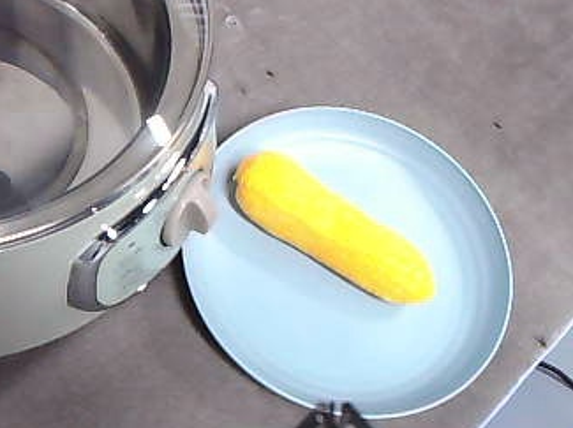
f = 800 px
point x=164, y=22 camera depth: 15.1 inches
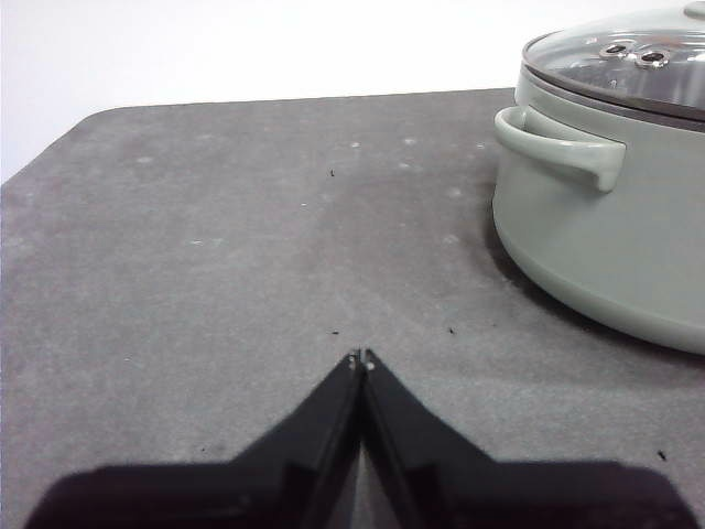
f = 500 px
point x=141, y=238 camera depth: 16.5 inches
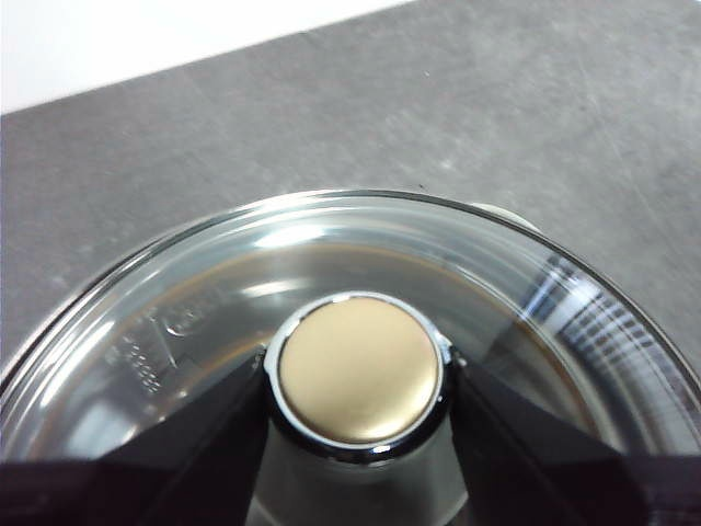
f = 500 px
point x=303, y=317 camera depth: 4.6 inches
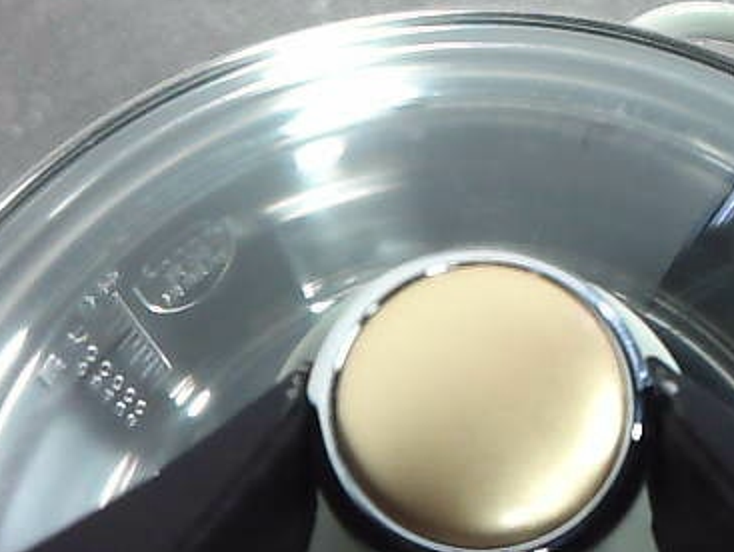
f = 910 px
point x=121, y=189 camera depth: 8.1 inches
